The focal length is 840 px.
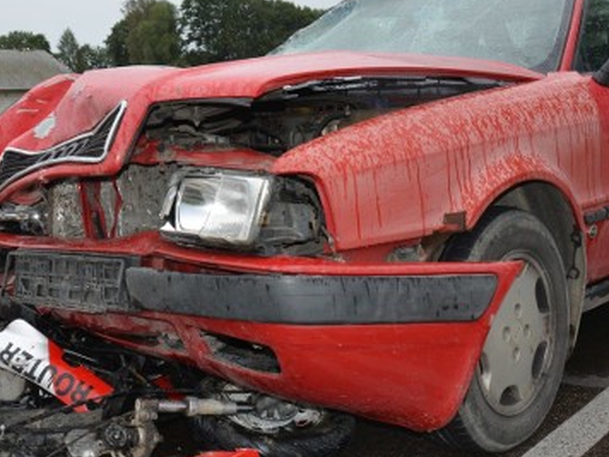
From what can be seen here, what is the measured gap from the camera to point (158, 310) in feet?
7.78

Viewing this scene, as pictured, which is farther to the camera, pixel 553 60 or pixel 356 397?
pixel 553 60

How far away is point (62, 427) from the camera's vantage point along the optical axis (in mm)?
2681

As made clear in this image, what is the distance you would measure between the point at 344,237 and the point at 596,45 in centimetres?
197

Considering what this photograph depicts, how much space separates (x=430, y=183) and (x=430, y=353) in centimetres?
49

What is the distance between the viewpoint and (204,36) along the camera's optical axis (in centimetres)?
6671

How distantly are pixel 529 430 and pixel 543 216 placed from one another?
76 centimetres

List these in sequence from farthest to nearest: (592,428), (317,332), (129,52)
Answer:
(129,52) → (592,428) → (317,332)

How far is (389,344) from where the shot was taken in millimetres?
2320

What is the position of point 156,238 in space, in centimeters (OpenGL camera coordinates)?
(-45, -3, -252)

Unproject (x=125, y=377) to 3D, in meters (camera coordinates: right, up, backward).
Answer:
(-0.63, -0.52, -2.94)

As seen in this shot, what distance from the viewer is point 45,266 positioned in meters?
2.72

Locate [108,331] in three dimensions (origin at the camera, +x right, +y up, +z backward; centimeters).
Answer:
(-63, -33, -271)

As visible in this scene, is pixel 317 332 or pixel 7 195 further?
pixel 7 195

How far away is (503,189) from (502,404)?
0.75 metres

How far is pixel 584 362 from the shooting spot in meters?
4.03

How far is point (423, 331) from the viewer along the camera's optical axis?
7.70 feet

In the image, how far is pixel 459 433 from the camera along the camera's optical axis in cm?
276

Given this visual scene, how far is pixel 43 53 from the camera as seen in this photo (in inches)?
2017

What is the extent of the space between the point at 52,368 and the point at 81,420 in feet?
0.63

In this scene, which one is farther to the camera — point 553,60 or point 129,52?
point 129,52

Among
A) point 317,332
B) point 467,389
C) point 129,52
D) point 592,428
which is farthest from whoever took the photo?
point 129,52

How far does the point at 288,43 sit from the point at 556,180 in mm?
1892
